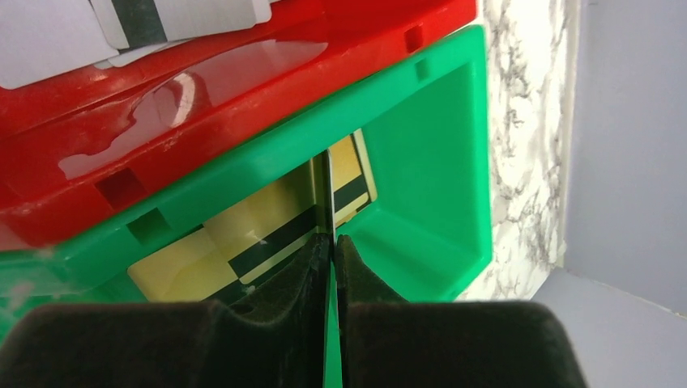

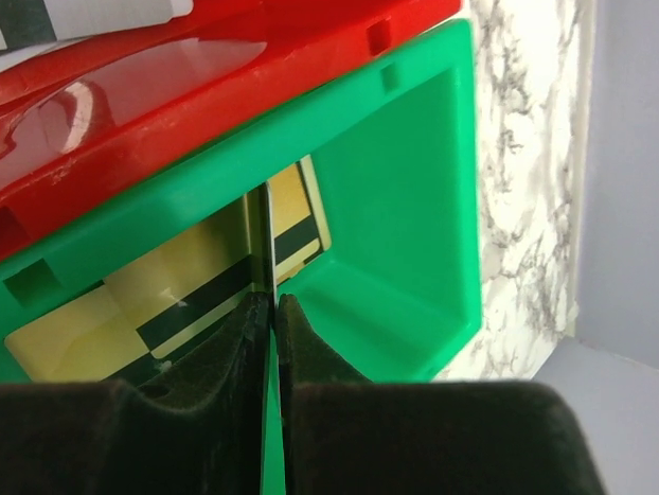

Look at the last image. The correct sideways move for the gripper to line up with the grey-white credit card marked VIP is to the left.
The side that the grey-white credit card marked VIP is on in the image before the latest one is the left.
